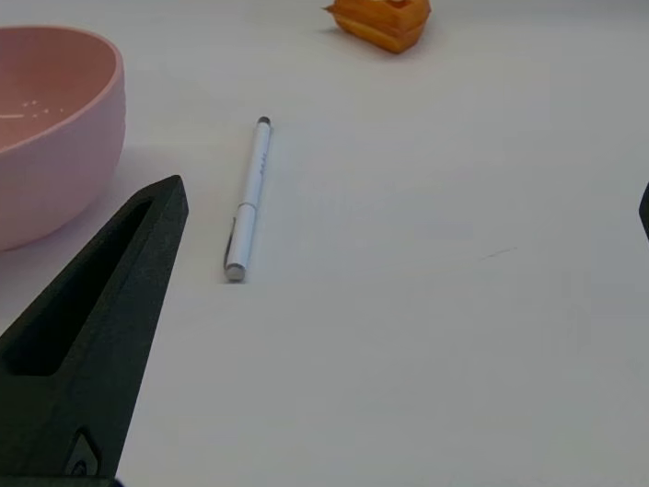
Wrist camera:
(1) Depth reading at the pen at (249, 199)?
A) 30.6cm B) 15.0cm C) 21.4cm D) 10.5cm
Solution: A)
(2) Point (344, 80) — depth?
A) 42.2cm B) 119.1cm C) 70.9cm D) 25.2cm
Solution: A)
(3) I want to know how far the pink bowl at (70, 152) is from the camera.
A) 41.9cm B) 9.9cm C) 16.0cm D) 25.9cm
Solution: D)
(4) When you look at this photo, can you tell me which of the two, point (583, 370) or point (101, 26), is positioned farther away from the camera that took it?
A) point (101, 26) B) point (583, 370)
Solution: A)
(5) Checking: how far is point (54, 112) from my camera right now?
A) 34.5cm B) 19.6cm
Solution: A)
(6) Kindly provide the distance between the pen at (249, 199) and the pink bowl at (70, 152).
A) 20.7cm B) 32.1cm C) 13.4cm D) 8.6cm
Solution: D)
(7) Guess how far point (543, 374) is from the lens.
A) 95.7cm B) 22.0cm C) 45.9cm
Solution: B)
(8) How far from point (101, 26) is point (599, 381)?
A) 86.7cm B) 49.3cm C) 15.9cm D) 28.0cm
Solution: B)
